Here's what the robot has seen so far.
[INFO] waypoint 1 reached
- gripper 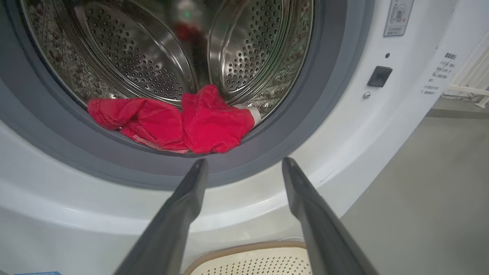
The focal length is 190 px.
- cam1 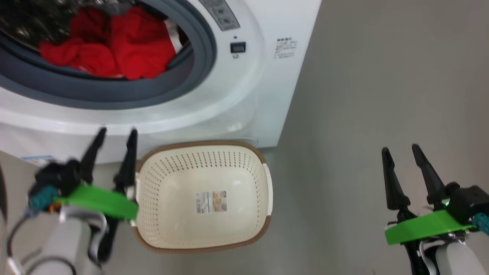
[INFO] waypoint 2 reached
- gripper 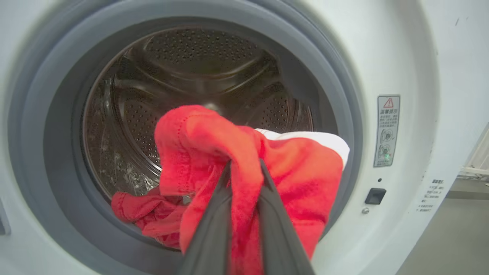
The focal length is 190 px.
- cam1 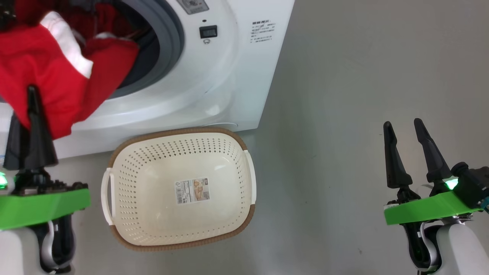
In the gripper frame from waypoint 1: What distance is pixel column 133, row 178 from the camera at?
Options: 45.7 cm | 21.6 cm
21.6 cm
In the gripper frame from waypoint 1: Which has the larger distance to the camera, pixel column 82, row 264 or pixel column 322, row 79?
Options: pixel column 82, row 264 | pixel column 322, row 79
pixel column 82, row 264
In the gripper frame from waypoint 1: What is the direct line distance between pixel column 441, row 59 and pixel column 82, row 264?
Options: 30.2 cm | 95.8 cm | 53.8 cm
53.8 cm
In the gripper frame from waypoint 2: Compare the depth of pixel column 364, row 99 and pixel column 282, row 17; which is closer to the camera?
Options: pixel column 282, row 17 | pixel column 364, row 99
pixel column 282, row 17
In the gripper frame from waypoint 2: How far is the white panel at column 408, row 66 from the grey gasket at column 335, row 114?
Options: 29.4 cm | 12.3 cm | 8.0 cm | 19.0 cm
8.0 cm
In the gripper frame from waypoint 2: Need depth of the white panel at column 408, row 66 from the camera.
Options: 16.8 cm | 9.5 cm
16.8 cm
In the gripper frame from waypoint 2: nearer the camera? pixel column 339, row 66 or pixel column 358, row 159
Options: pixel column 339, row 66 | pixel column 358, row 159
pixel column 339, row 66
